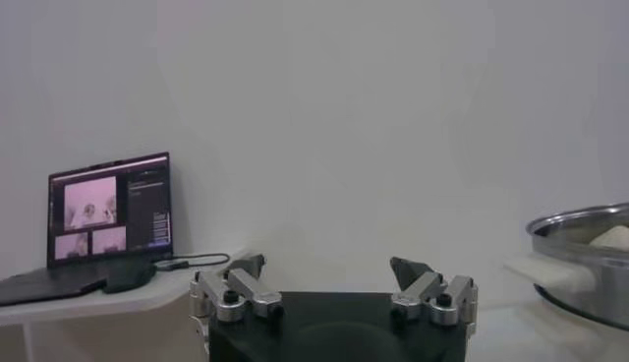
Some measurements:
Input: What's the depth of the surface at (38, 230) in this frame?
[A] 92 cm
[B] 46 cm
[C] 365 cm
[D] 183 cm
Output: A
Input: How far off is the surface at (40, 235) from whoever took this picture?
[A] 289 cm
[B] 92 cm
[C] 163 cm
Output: B
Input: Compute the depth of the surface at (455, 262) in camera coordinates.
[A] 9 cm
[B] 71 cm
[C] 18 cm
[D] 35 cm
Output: B
